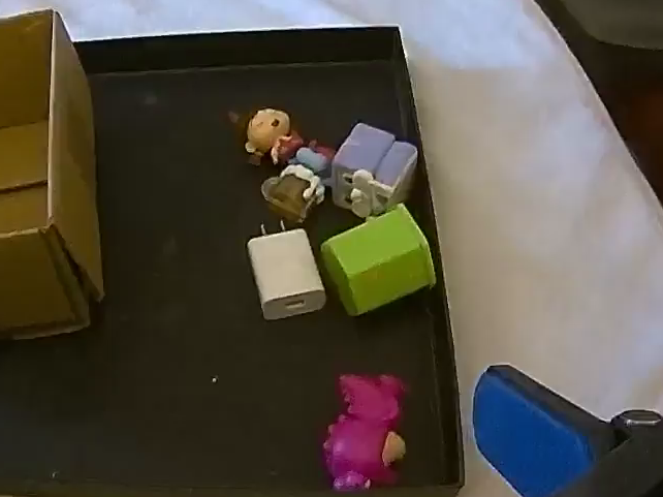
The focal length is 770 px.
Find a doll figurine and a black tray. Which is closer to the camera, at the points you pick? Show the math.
Doll figurine: pixel (359, 451), depth ≈ 36.1 cm
Black tray: pixel (188, 399), depth ≈ 41.6 cm
Comparison: 36.1 < 41.6
Closer: doll figurine
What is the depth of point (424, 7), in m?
0.643
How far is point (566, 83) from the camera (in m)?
0.550
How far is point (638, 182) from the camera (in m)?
0.475
